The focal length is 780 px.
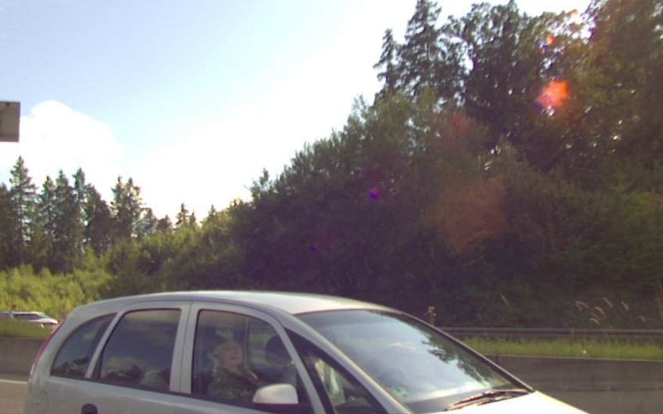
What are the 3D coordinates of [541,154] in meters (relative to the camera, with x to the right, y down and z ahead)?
(20.63, -4.82, 81.56)

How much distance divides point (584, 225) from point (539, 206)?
6.74 feet

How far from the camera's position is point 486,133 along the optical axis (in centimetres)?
3812

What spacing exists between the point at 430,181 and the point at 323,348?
31.9 m

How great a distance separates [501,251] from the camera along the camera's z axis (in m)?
36.3

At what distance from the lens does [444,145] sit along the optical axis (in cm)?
3739

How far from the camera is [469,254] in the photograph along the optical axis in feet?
118

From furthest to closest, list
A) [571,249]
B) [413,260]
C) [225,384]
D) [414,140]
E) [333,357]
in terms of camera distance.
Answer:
1. [413,260]
2. [414,140]
3. [571,249]
4. [225,384]
5. [333,357]

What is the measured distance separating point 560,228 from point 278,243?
13.5 metres

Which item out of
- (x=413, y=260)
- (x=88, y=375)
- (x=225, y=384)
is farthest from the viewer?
(x=413, y=260)

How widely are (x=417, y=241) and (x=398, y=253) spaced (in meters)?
2.02

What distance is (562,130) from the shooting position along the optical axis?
81490 millimetres

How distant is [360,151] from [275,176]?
913 centimetres

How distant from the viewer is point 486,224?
37.7 meters

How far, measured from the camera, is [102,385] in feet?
16.0

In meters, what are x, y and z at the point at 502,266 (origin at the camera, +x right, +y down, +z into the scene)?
(7.76, 2.74, 36.73)

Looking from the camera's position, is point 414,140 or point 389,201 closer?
point 389,201

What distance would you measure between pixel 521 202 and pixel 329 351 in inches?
1235

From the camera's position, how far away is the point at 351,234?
126ft

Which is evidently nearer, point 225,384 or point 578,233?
point 225,384

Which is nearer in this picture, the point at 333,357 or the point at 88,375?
the point at 88,375

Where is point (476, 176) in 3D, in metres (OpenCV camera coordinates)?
(6.62, -1.30, 37.57)

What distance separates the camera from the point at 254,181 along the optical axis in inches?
1641
